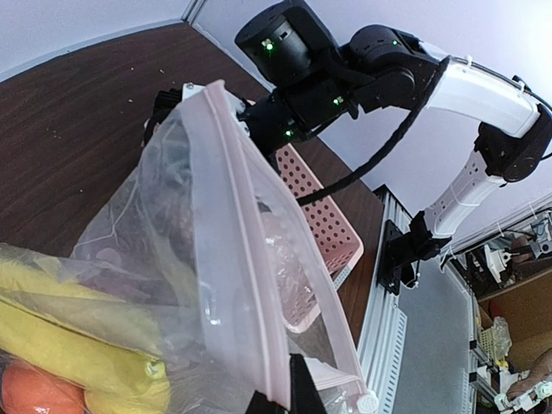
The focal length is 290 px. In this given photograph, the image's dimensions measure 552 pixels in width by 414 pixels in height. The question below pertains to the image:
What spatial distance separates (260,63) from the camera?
8.54 inches

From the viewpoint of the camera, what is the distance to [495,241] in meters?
1.13

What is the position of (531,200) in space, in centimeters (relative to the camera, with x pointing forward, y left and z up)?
(61.0, -69.7, 4.3)

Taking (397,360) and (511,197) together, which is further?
(511,197)

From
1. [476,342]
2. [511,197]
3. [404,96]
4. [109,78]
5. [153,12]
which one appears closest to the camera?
[404,96]

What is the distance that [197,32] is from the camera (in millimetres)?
592

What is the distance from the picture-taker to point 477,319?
2.752 feet

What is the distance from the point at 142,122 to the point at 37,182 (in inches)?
7.29

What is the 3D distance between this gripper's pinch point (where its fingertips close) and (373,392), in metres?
0.43

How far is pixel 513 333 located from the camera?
190.9 cm

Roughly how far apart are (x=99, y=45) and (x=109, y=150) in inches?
10.00

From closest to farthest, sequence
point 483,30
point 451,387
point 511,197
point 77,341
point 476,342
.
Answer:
point 77,341
point 483,30
point 451,387
point 511,197
point 476,342

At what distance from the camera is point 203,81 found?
1.700ft

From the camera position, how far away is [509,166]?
0.31 metres

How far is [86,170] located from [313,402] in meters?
0.36

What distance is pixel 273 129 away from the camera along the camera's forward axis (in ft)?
0.90

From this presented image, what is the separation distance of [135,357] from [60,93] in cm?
38.5

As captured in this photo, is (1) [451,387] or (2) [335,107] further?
(1) [451,387]

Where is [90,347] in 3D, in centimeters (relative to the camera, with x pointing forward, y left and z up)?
(16.2, 13.8, -9.4)

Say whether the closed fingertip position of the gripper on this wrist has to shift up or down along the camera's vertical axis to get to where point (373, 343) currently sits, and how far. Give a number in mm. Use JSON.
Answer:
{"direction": "down", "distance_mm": 176}

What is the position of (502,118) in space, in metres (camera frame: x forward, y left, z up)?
(0.259, -0.254, 0.113)

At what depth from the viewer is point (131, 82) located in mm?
407

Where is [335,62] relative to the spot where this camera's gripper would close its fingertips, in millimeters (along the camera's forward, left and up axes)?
(123, -42, 180)

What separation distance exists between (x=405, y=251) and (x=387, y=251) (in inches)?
1.75

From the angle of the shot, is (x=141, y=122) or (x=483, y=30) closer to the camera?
(x=141, y=122)

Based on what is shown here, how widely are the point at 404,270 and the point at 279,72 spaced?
0.55 metres

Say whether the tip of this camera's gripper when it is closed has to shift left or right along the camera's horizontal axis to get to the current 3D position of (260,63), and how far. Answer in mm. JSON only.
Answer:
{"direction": "left", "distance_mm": 21}
